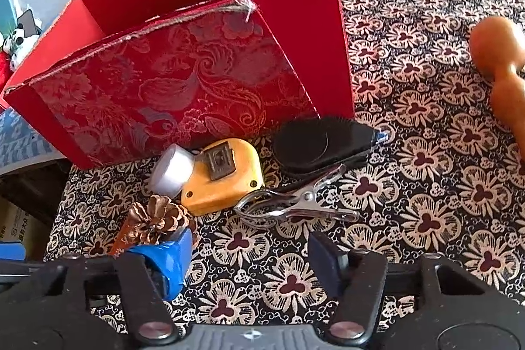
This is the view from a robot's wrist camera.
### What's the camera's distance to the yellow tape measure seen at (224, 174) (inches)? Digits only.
9.3

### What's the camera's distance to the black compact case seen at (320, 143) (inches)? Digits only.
9.1

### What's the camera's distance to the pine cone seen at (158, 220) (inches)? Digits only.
8.2

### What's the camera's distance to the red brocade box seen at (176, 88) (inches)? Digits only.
8.9

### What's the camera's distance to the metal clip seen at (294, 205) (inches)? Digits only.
8.3

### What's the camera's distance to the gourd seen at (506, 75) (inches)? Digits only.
7.5

